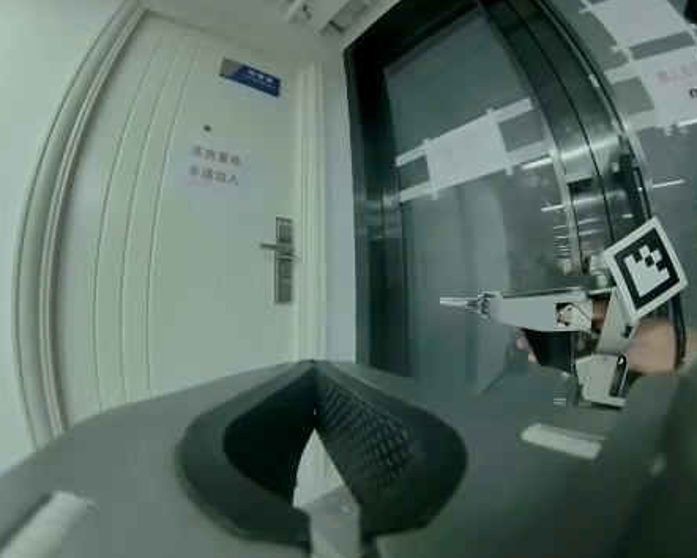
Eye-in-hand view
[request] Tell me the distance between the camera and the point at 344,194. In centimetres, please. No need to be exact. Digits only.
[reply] 108
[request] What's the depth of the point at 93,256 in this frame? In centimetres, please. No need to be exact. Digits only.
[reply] 46
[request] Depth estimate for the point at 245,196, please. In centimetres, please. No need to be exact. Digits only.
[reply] 78
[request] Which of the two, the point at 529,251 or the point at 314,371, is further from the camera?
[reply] point at 529,251
